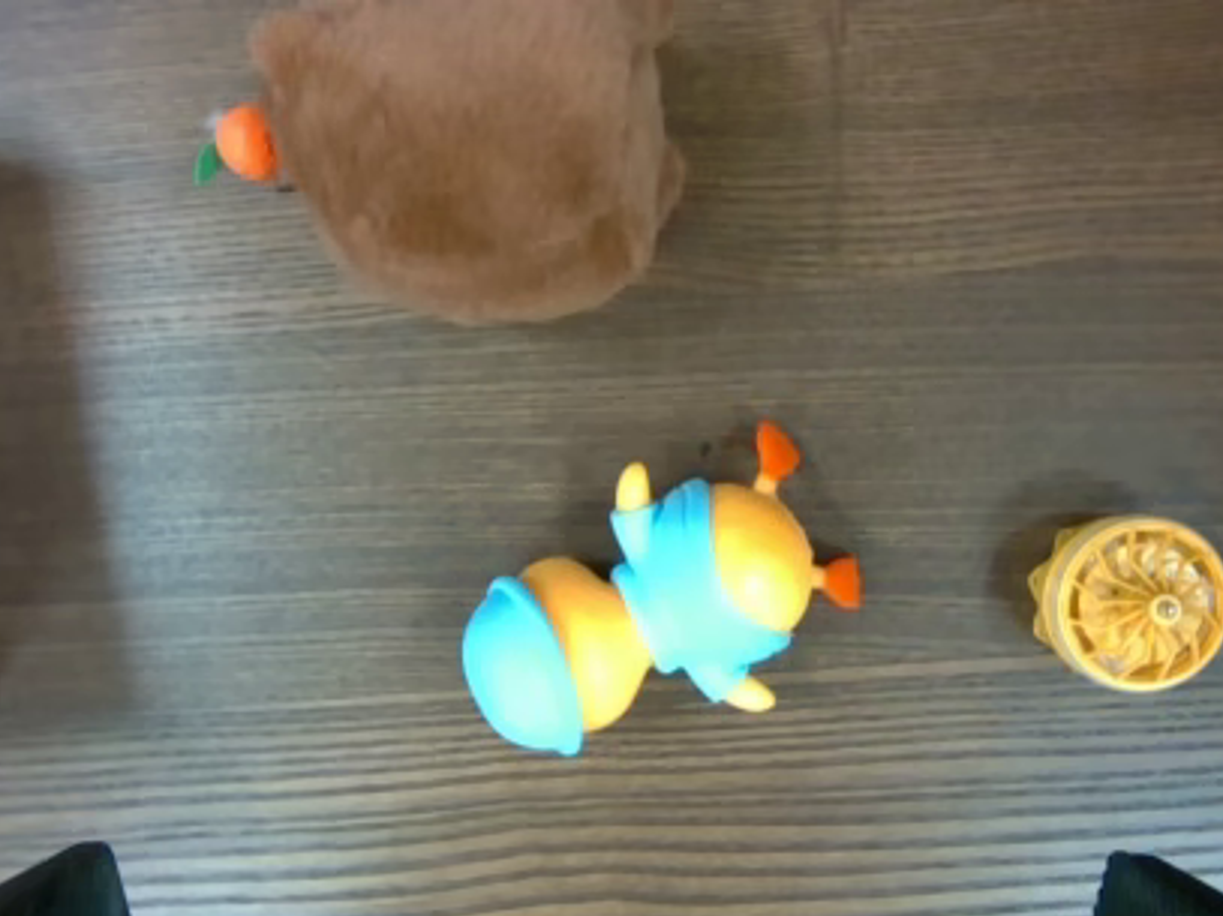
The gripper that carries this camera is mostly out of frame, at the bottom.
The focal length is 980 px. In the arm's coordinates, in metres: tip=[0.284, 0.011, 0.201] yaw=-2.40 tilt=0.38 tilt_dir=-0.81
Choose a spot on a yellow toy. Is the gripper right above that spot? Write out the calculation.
Yellow toy: pixel (695, 611)
Going straight down, the gripper lands at: (623, 632)
Error right in the image ≈ 0.020 m
Error up in the image ≈ 0.007 m
Image right, in the arm's axes = (cos(yaw), sin(yaw)) = (cos(-2.40), sin(-2.40)) = (-0.737, -0.675)
Image up, in the arm's axes = (-sin(yaw), cos(yaw)) = (0.675, -0.737)
Move = error right · image right + error up · image up = 0.020 · (-0.737, -0.675) + 0.007 · (0.675, -0.737) = (-0.010, -0.019) m
New position = tip + move = (0.284, 0.011) + (-0.010, -0.019) = (0.274, -0.008) m
Distance to move = √((-0.010)² + (-0.019)²) = 0.021 m
Lined up (within 0.02 m)? 0.021 ≥ 0.02, so no
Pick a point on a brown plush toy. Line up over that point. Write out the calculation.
Brown plush toy: pixel (482, 163)
Going straight down, the gripper lands at: (623, 632)
Error right in the image ≈ -0.031 m
Error up in the image ≈ 0.113 m
Image right, in the arm's axes = (cos(yaw), sin(yaw)) = (cos(-2.40), sin(-2.40)) = (-0.737, -0.675)
Image up, in the arm's axes = (-sin(yaw), cos(yaw)) = (0.675, -0.737)
Move = error right · image right + error up · image up = -0.031 · (-0.737, -0.675) + 0.113 · (0.675, -0.737) = (0.099, -0.062) m
New position = tip + move = (0.284, 0.011) + (0.099, -0.062) = (0.383, -0.051) m
Distance to move = √(0.099² + (-0.062)²) = 0.117 m
Lined up to begin with (within 0.02 m)? 0.117 ≥ 0.02, so no
